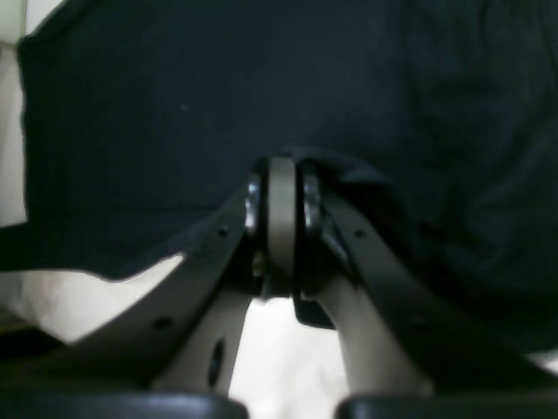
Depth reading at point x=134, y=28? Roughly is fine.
35 centimetres
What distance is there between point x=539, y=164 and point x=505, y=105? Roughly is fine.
3 centimetres
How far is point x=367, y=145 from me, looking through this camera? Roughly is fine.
19 centimetres
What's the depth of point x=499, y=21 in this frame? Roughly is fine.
15 centimetres
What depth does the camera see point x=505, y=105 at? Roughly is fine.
15 centimetres
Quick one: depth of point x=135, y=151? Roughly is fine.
35 centimetres
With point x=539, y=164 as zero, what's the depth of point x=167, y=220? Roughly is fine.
16 centimetres
